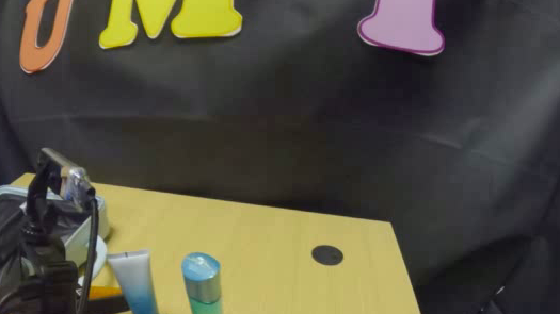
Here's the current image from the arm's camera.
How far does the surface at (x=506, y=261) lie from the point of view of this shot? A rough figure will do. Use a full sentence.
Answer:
Along the camera's viewing axis, the surface at (x=506, y=261) is 69 cm out.
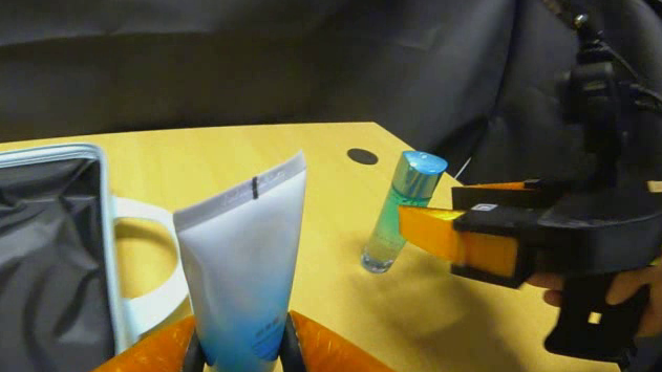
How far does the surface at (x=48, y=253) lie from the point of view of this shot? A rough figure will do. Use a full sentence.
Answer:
Along the camera's viewing axis, the surface at (x=48, y=253) is 22 cm out.
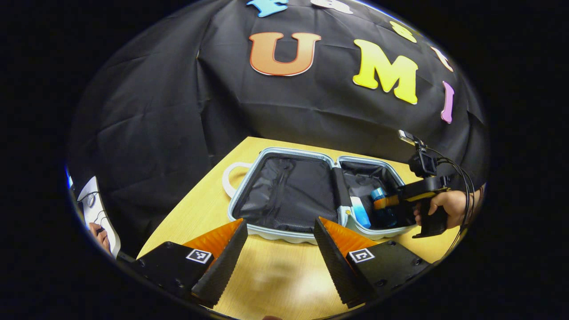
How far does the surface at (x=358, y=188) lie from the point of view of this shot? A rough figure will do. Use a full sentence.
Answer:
Along the camera's viewing axis, the surface at (x=358, y=188) is 38 cm out.
